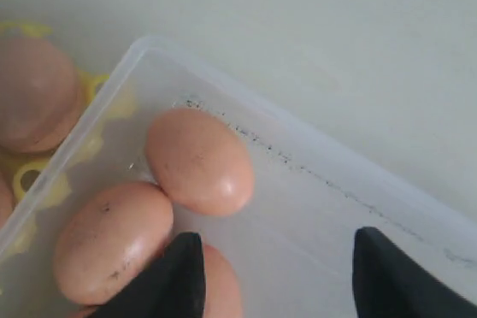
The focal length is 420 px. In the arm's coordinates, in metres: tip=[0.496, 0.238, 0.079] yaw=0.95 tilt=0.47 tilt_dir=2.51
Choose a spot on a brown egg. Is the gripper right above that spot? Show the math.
Brown egg: at (198, 160)
Where the gripper would land: (270, 230)
Offset right in the image ≈ -0.032 m
Offset up in the image ≈ 0.033 m
Image right, in the arm's axes = (cos(yaw), sin(yaw)) = (cos(0.95), sin(0.95)) = (0.582, 0.813)
Image up, in the arm's axes = (-sin(yaw), cos(yaw)) = (-0.813, 0.582)
Move = offset right × image right + offset up × image up = -0.032 × (0.582, 0.813) + 0.033 × (-0.813, 0.582) = (-0.045, -0.007) m
New position = tip + move = (0.496, 0.238) + (-0.045, -0.007) = (0.451, 0.231) m
Distance to move = √((-0.045)² + (-0.007)²) = 0.046 m
Lined up (within 0.02 m)? 0.046 ≥ 0.02, so no
